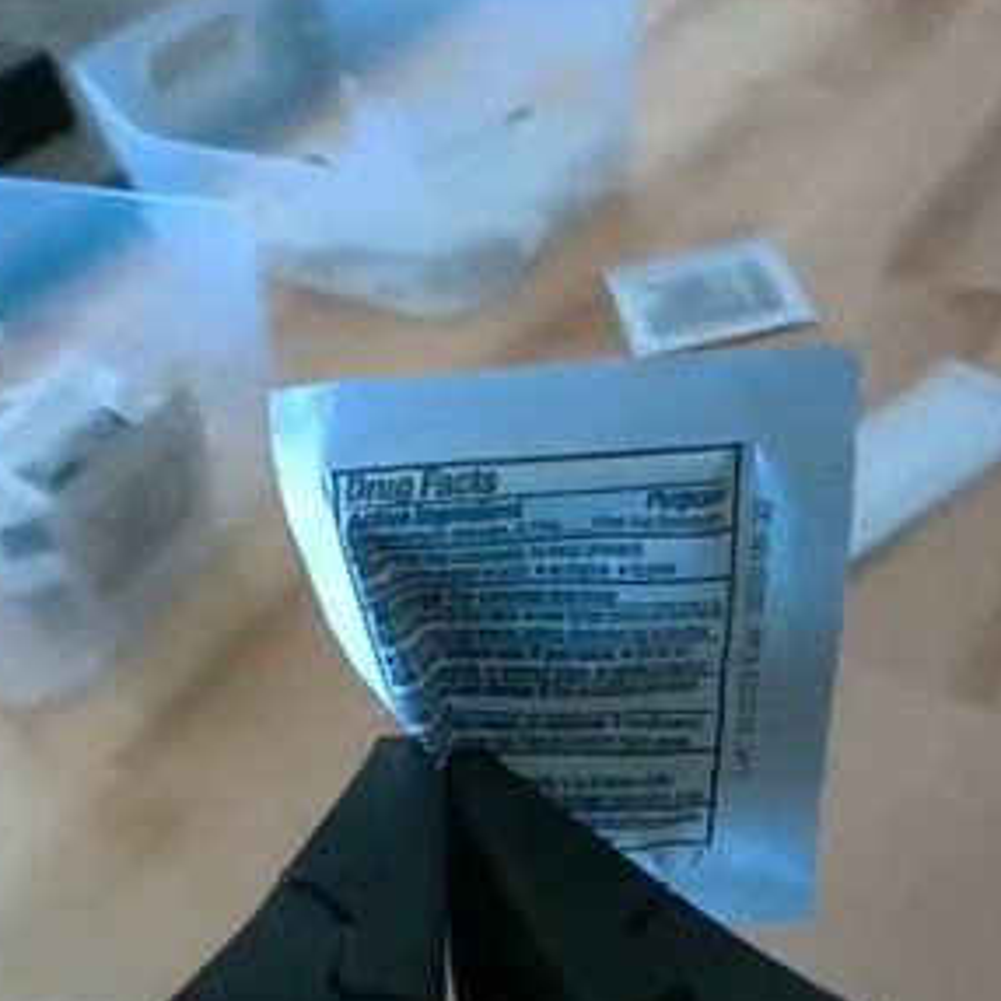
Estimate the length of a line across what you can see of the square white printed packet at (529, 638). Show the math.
Physical size ~ 4.5 cm
Edges: (337, 638), (841, 638)
Size in the image = 841 - 337 = 504 px
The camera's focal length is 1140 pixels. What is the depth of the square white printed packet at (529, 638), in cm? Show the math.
Depth = focal length * physical size / size in the image = 1140 * 4.5 / 504 = 10.2 cm
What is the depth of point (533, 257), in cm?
41.3
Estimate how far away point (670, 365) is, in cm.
9.3
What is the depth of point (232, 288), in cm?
30.6
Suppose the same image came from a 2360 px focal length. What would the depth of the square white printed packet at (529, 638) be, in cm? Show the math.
Depth = focal length * physical size / size in the image = 2360 * 4.5 / 504 = 21.1 cm
